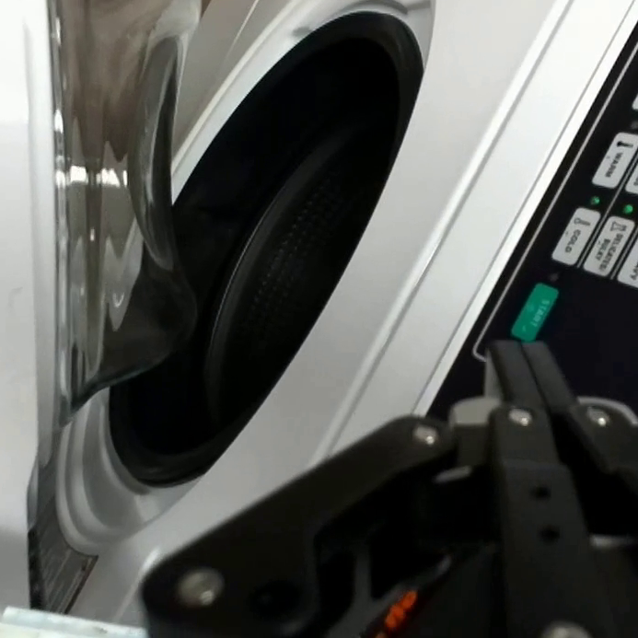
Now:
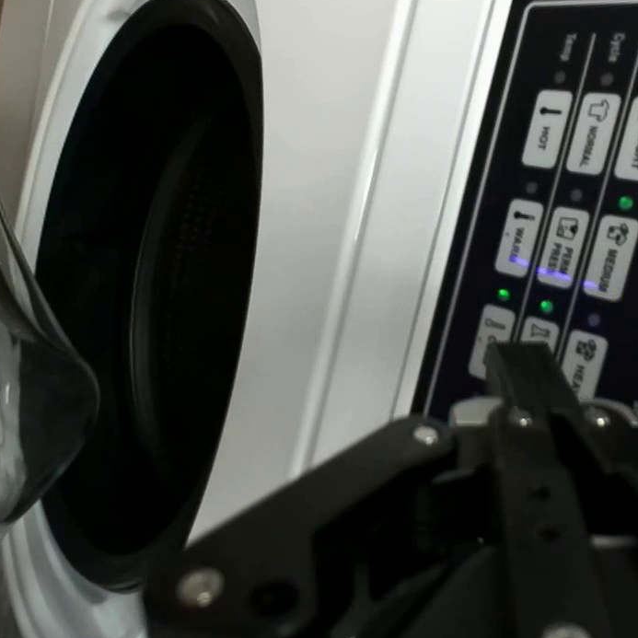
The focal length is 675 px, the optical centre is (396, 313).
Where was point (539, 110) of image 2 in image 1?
out of view
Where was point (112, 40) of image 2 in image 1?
[290, 50]
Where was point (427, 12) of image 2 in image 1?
[576, 10]
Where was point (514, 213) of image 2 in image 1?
[617, 142]
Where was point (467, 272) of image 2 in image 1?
[567, 186]
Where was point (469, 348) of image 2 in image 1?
[553, 245]
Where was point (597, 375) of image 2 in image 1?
out of view
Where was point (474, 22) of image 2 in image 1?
[613, 17]
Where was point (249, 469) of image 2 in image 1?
[329, 347]
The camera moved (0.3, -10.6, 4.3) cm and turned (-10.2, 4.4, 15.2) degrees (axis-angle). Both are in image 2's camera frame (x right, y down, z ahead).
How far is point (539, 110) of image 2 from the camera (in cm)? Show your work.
In image 1: out of view, so can't triangulate
Estimated depth ≈ 22.6 cm
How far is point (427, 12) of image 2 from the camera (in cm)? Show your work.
In image 1: (576, 10)
Lens distortion: small
With the camera's turn undone = (576, 10) rotated by (10.2, -4.4, -15.2) degrees = (428, -177)
Disparity in y = -177 - 12 = -189 px
Pixels from centre = -177 - 313 = -490 px
Depth = (focal length · move down - pixels from centre · move ahead) / disparity = (675 · (-10.6) - (-490) · 4.3) / (-189) = (-7155 - (-2107)) / (-189) = -5048 / (-189) = 26.7 cm
